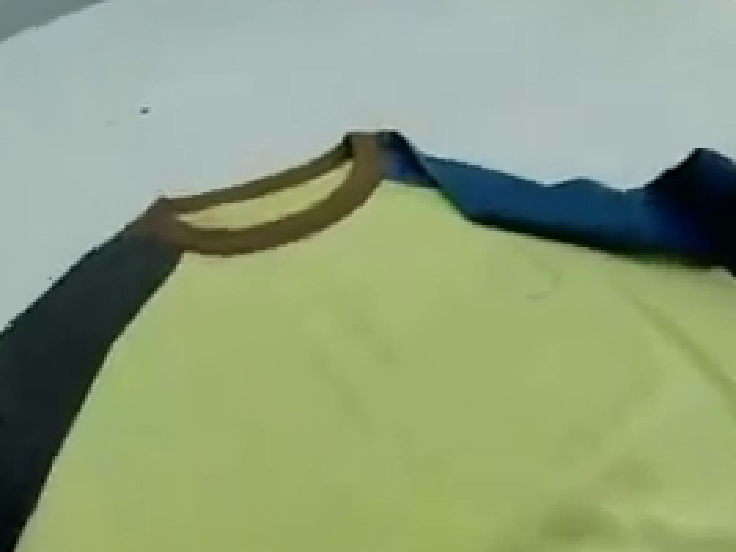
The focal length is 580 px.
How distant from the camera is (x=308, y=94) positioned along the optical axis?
43.2 cm

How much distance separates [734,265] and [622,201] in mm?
69

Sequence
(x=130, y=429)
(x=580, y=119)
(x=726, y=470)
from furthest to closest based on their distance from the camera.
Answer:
(x=580, y=119)
(x=130, y=429)
(x=726, y=470)

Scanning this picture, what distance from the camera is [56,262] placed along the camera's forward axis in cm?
29.5

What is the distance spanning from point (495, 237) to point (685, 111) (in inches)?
10.69

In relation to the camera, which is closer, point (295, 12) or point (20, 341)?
point (20, 341)

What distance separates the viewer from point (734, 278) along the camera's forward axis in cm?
25.8

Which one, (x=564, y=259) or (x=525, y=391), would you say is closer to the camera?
(x=525, y=391)

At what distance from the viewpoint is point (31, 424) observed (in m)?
0.211

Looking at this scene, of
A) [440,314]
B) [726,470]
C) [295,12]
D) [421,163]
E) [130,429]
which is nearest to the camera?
[726,470]

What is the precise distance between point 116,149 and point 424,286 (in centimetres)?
26.4

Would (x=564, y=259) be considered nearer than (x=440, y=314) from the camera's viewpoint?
No

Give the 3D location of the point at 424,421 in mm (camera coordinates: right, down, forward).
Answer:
(20, 52, 205)

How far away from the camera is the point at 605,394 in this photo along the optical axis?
210 millimetres

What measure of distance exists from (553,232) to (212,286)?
0.555 ft

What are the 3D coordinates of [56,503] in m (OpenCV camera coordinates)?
(-0.116, 0.078, 0.179)

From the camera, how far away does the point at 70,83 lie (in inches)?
20.56

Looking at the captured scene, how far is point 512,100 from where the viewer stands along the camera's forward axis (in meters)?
0.418

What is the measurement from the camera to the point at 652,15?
67.7 centimetres

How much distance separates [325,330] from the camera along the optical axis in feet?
0.794

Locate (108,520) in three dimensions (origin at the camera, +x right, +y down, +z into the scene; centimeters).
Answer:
(-9.2, 8.1, 17.5)

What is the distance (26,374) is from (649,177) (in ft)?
1.206

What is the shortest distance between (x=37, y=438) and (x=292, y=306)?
0.125 metres
